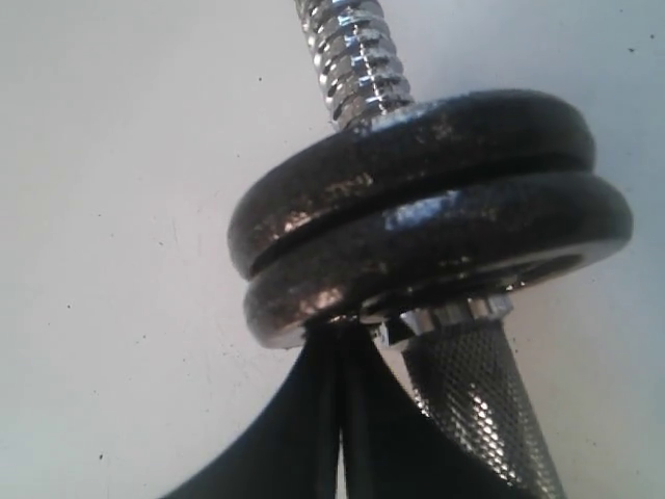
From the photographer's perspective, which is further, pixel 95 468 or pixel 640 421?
pixel 95 468

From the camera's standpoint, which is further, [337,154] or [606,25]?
[606,25]

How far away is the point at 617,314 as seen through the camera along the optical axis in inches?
6.24

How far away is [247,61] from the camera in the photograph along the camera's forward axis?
9.40 inches

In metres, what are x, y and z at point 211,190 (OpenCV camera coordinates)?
(-0.054, -0.016, 0.233)

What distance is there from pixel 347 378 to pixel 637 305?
0.365 ft

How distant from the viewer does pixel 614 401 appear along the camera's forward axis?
15.4 centimetres

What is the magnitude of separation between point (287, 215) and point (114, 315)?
17.8 centimetres

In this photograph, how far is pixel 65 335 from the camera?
9.91 inches

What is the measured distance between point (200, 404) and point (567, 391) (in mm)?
140

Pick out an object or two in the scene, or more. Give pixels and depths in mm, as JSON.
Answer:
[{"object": "inner plate", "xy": [435, 259], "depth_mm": 83}]

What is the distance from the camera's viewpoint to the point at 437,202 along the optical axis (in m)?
0.085

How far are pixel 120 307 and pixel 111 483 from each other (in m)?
0.076

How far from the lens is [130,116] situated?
10.34 inches

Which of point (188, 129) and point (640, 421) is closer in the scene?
point (640, 421)

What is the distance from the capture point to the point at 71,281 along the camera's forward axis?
257mm

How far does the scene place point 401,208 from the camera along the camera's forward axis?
3.41 inches

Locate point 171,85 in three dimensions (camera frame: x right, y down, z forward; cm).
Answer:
(-7.9, -7.0, 25.5)
